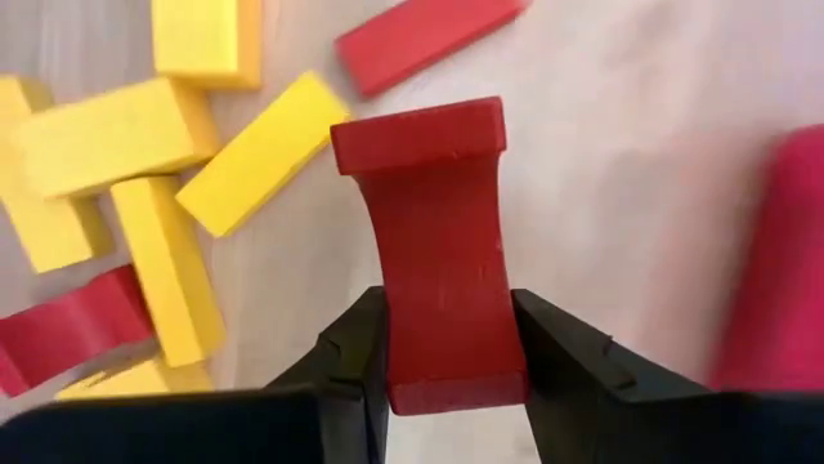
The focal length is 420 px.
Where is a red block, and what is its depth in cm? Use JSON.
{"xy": [419, 155], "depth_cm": 7.5}
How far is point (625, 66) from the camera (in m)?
0.184
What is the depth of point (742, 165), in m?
0.193
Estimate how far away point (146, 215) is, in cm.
15.7
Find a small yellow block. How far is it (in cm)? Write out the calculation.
Position in the image: (138, 130)
Opposite edges: (104, 94), (129, 176)
Apparent span = √((129 − 104)² + (176 − 94)²) = 86 px
True span ≈ 2.9 cm
Depth = focal length × true span ÷ apparent span = 420 × 2.9 ÷ 86 = 14.2 cm
